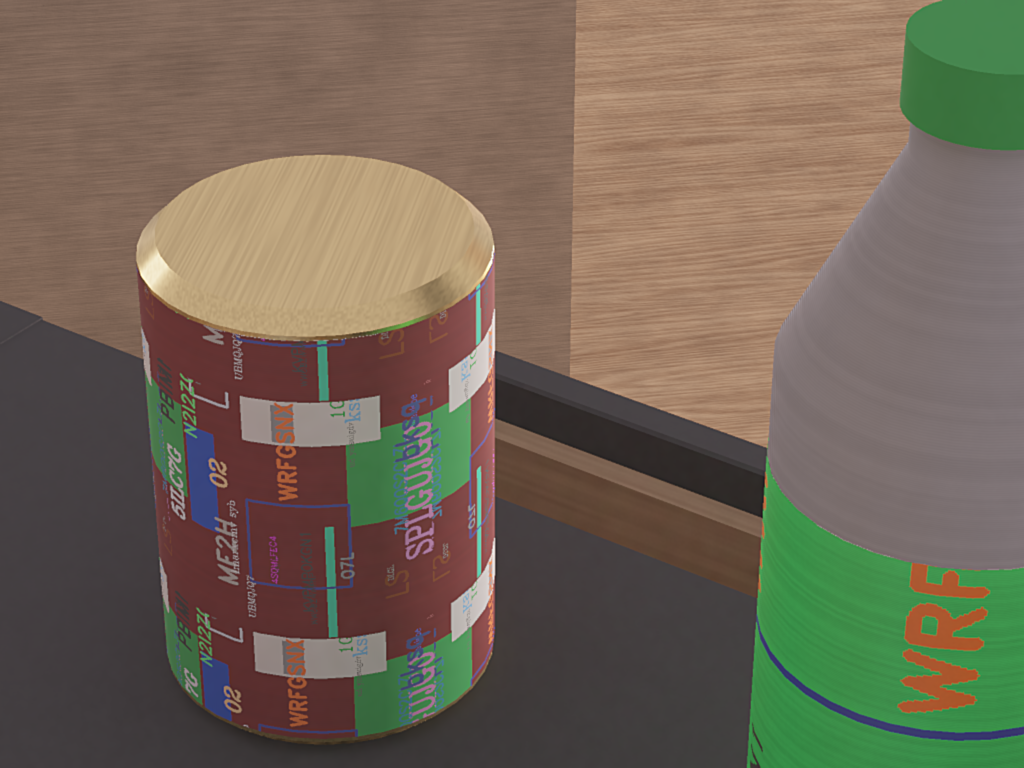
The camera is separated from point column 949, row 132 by 16.8in.
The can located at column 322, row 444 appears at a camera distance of 21.6in.
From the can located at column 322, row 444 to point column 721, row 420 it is 97.2in.
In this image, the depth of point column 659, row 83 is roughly 146.6in.
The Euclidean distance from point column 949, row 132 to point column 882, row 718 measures 4.1in.
